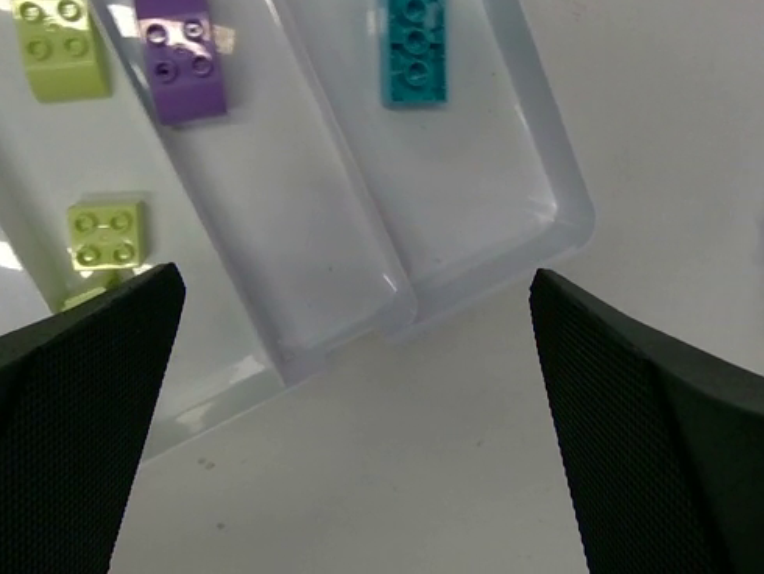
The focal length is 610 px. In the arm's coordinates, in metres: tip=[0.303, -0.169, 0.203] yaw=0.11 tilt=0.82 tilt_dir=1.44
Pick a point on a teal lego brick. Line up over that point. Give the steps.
Teal lego brick: at (413, 3)
Going straight down, the gripper lands at: (283, 203)
Gap right in the image ≈ 0.065 m
Gap up in the image ≈ 0.106 m
Image right, in the arm's axes = (cos(yaw), sin(yaw)) = (cos(0.11), sin(0.11)) = (0.994, 0.110)
Image up, in the arm's axes = (-sin(yaw), cos(yaw)) = (-0.110, 0.994)
Move = gap right · image right + gap up · image up = 0.065 · (0.994, 0.110) + 0.106 · (-0.110, 0.994) = (0.053, 0.113) m
Target = tip + move = (0.303, -0.169) + (0.053, 0.113) = (0.356, -0.056) m
Distance to move = √(0.053² + 0.113²) = 0.125 m
Already lined up (within 0.02 m)? 0.125 ≥ 0.02, so no
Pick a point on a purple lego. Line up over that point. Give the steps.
Purple lego: at (173, 19)
Going straight down, the gripper lands at: (283, 203)
Gap right in the image ≈ -0.052 m
Gap up in the image ≈ 0.087 m
Image right, in the arm's axes = (cos(yaw), sin(yaw)) = (cos(0.11), sin(0.11)) = (0.994, 0.110)
Image up, in the arm's axes = (-sin(yaw), cos(yaw)) = (-0.110, 0.994)
Move = gap right · image right + gap up · image up = -0.052 · (0.994, 0.110) + 0.087 · (-0.110, 0.994) = (-0.061, 0.081) m
Target = tip + move = (0.303, -0.169) + (-0.061, 0.081) = (0.242, -0.088) m
Distance to move = √((-0.061)² + 0.081²) = 0.101 m
Already lined up (within 0.02 m)? 0.101 ≥ 0.02, so no
